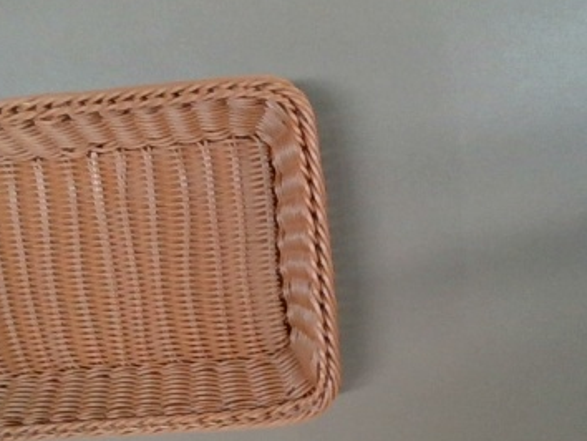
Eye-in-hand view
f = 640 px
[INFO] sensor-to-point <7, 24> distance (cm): 49.9
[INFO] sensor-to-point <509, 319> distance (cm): 51.1
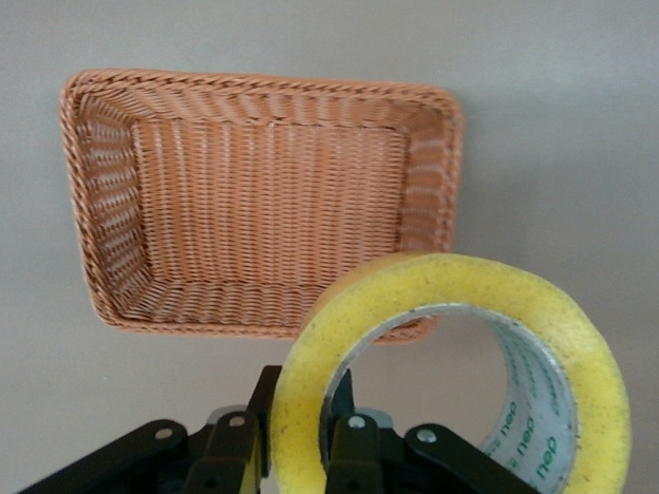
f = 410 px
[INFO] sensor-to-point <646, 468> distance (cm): 55.0
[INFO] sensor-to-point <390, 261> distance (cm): 14.0
